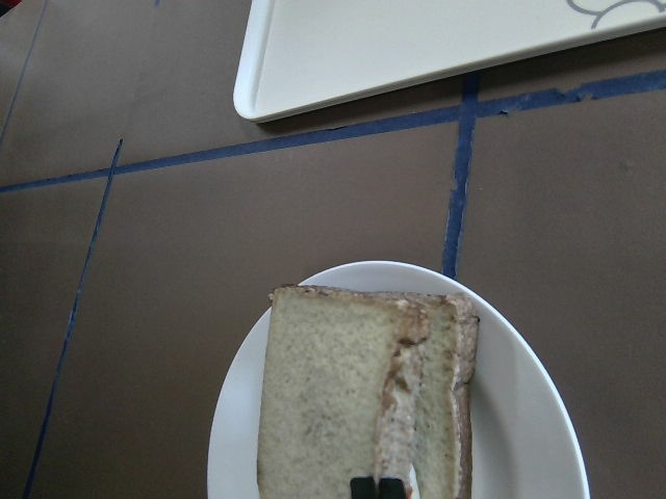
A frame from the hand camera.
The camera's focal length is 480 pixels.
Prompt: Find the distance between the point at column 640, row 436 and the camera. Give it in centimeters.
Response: The depth is 19.1 cm.

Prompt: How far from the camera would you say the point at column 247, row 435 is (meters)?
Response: 0.276 m or so.

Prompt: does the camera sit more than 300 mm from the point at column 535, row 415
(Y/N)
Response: N

